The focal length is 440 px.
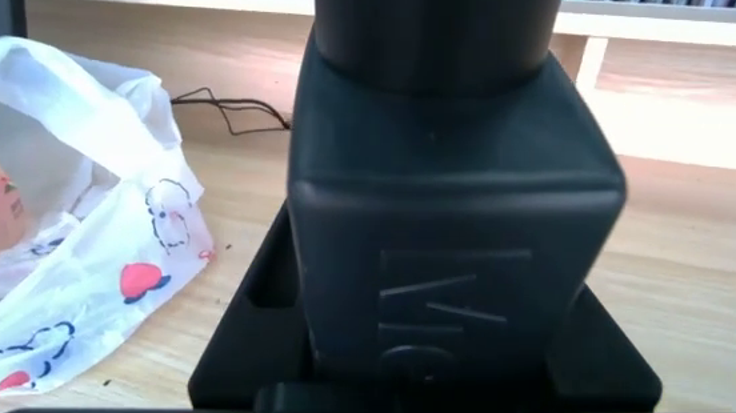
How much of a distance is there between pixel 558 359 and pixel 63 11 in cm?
83.0

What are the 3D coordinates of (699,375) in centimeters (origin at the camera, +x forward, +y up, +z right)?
(28.1, -10.8, 21.2)

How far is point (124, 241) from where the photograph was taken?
0.300 m

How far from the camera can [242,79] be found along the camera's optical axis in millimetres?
641

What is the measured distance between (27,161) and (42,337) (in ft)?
0.705

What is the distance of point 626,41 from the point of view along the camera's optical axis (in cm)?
48.6

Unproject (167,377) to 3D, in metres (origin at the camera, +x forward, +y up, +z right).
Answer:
(0.270, -0.106, -0.124)

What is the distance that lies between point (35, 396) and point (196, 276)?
0.400 feet

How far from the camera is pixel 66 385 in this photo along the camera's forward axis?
10.33 inches

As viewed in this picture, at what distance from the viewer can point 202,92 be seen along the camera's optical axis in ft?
2.184

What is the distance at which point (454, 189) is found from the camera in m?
0.046

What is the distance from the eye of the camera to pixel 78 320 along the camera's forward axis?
0.894 feet

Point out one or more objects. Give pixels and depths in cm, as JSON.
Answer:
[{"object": "dark bottle", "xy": [450, 193], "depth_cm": 4.6}]

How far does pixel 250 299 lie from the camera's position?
3.22 inches

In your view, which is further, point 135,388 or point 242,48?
point 242,48

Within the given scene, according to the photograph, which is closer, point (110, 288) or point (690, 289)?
point (110, 288)

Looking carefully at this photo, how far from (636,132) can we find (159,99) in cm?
55.2
